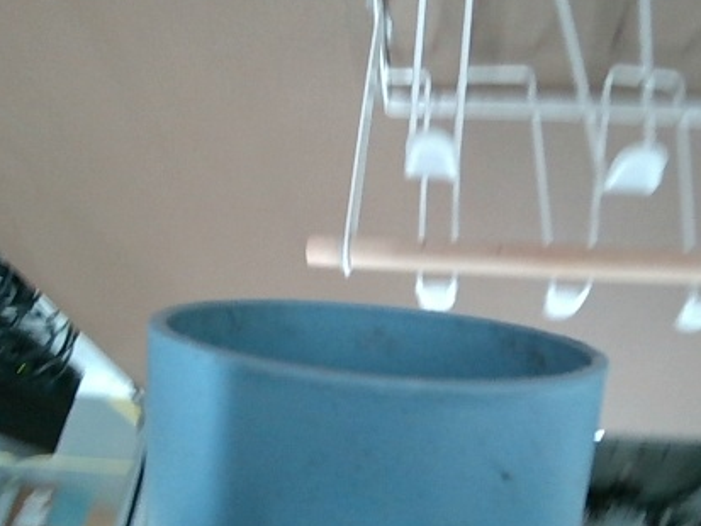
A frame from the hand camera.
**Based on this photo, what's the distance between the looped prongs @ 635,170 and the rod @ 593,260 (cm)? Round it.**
Estimated: 4 cm.

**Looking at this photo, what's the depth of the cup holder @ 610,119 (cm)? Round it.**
Close to 43 cm.

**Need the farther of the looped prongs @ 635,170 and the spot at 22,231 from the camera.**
The spot at 22,231 is deeper.

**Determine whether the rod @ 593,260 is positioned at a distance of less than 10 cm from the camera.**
No.

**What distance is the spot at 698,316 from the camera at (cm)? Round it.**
Roughly 33 cm.

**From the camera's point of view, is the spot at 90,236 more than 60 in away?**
No.

